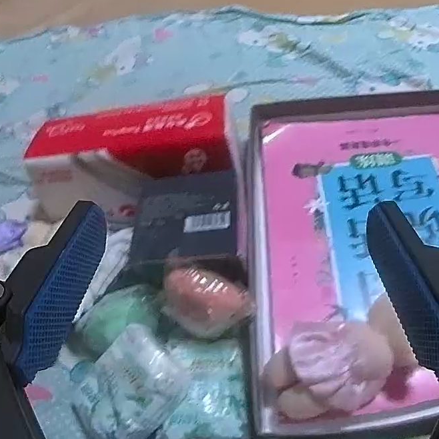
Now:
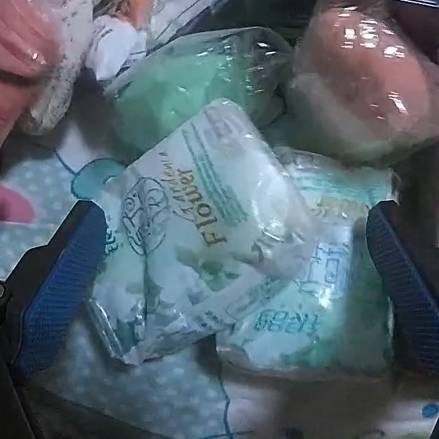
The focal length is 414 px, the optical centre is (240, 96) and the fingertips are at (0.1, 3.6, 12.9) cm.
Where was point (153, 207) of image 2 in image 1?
[110, 377]
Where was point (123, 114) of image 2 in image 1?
[88, 336]
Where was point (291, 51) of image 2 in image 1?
[160, 294]
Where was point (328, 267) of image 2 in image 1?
[199, 392]
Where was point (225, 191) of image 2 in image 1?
[137, 365]
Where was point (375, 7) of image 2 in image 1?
[195, 265]
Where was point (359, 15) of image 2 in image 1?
[186, 273]
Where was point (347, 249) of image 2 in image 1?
[208, 382]
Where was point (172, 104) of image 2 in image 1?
[110, 328]
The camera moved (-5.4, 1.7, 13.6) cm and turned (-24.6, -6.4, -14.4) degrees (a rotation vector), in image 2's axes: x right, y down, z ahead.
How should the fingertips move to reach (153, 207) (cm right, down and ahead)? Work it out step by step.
Match in image 1: (110, 377)
Lens distortion: too large to triangulate
Depth ≈ 11.4 cm
Right of the camera ≈ -2.5 cm
Down from the camera ≈ 3.2 cm
Offset = (right, down, depth) − fingertips = (-2.5, 3.2, 11.4) − (0.1, 3.6, 12.9) = (-2.6, -0.4, -1.5) cm
Between the fingers? maybe
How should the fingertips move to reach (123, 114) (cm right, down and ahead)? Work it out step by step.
Match in image 1: (88, 336)
Lens distortion: too large to triangulate
Depth ≈ 14.7 cm
Right of the camera ≈ -4.3 cm
Down from the camera ≈ 0.7 cm
Offset = (right, down, depth) − fingertips = (-4.3, 0.7, 14.7) − (0.1, 3.6, 12.9) = (-4.4, -2.9, 1.8) cm
Between the fingers? no
